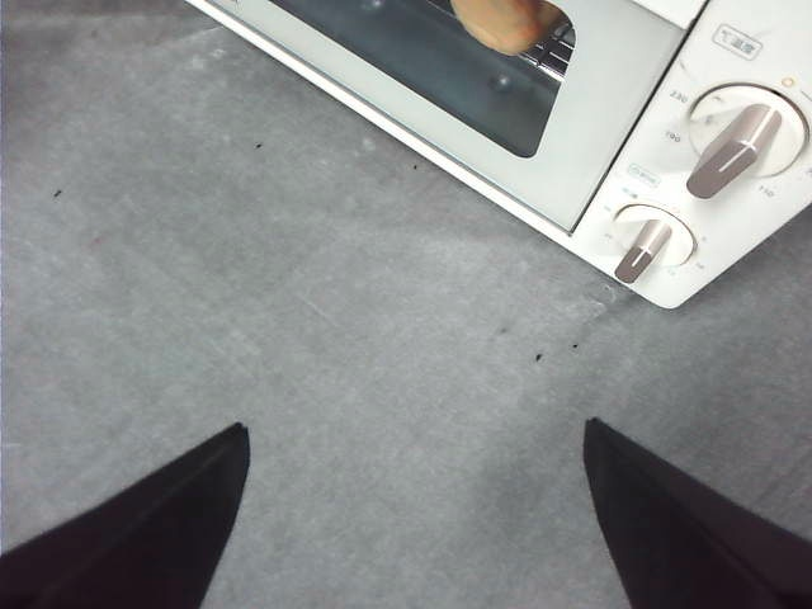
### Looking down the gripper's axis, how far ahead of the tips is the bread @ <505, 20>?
About 7.0 inches.

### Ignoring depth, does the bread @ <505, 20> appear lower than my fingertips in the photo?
No.

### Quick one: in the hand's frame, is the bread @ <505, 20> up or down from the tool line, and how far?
Up: 3.8 inches.

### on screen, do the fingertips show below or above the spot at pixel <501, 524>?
Above.

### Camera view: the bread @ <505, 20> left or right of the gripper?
Right.

